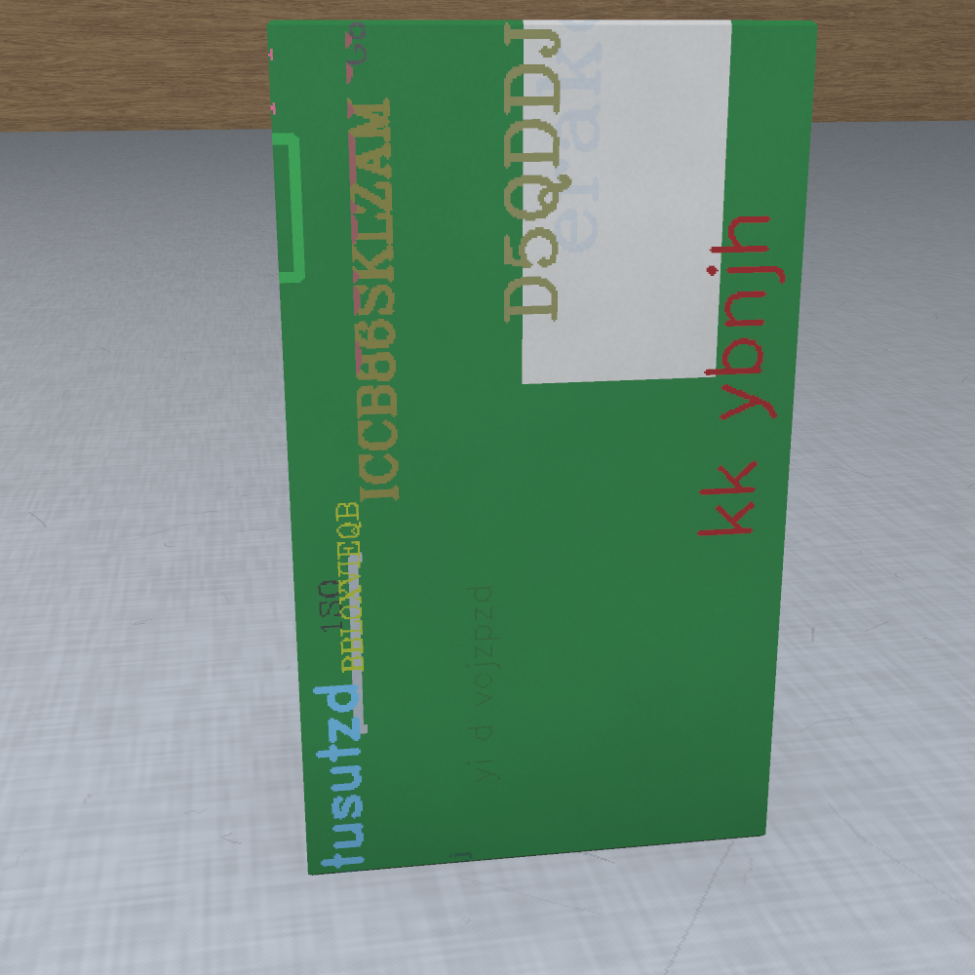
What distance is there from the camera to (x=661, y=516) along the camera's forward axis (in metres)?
0.253

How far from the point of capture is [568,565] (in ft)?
0.831

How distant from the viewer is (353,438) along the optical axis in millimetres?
240

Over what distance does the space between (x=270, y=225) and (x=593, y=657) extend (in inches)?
44.40

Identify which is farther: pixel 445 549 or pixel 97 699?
pixel 97 699

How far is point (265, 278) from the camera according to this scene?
3.287 feet

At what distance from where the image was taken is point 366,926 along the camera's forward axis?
250mm

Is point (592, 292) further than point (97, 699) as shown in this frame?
No

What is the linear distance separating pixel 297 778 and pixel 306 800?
4.3 cm

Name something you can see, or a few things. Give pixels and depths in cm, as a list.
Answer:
- box (537, 424): 24.4 cm

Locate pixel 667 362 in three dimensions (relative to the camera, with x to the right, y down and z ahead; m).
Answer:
(0.032, -0.022, 0.245)

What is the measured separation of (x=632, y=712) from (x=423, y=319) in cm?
8.7

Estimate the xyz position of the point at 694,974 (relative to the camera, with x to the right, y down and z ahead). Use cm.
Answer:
(3.6, 8.4, 23.6)

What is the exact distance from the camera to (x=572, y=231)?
235 mm

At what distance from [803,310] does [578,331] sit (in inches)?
25.83

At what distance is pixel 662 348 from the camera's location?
244 mm

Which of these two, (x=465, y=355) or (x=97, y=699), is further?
(x=97, y=699)

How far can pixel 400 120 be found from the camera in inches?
8.88
